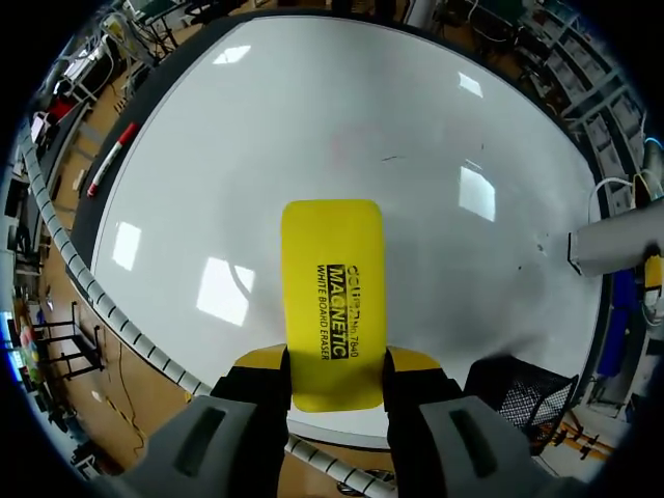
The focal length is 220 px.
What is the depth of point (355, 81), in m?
0.20
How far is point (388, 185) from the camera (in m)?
0.18
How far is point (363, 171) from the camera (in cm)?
18.2
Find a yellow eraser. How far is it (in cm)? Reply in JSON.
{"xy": [333, 251], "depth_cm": 9.3}
